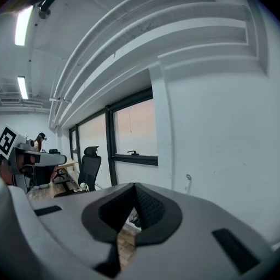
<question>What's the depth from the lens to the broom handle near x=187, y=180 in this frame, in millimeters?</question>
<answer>554 millimeters</answer>
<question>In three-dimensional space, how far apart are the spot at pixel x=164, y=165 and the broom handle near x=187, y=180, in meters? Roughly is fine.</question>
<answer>0.22 meters</answer>
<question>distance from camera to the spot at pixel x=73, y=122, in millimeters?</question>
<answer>2099 millimeters</answer>
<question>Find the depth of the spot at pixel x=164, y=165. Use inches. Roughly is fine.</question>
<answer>24 inches</answer>
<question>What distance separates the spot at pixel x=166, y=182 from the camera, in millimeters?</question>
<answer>600 millimeters</answer>
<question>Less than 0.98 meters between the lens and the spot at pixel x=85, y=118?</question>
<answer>no</answer>
